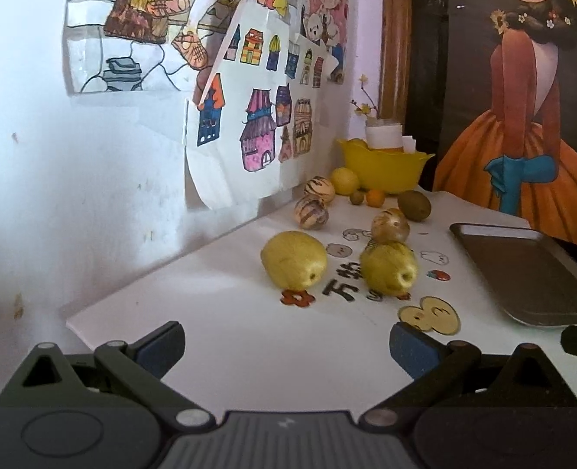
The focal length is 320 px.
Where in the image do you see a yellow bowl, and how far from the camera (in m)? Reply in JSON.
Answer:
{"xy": [384, 165], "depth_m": 0.609}

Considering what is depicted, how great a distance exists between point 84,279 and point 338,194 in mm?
504

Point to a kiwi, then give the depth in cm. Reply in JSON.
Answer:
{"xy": [414, 205], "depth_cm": 50.6}

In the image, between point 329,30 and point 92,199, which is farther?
point 329,30

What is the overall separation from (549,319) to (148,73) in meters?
0.457

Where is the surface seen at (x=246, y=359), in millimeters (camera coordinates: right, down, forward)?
(-29, 85, 206)

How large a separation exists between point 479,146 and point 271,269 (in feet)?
2.874

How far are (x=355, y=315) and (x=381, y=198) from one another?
35.8 cm

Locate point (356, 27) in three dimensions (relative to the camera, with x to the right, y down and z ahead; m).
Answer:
(0.174, -0.537, 0.689)

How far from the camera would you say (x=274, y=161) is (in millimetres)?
457

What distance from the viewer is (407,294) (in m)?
0.301

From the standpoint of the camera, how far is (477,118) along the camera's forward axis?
811 mm

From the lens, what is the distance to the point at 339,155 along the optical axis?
748 millimetres

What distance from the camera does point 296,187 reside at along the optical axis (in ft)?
1.818

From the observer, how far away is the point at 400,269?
269 millimetres

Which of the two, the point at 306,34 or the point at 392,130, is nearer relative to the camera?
the point at 306,34

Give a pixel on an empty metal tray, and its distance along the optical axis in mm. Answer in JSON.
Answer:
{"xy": [531, 271], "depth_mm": 354}

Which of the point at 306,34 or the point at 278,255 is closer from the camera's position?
the point at 278,255

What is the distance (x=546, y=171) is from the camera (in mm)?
745

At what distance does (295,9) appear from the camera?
0.415 metres
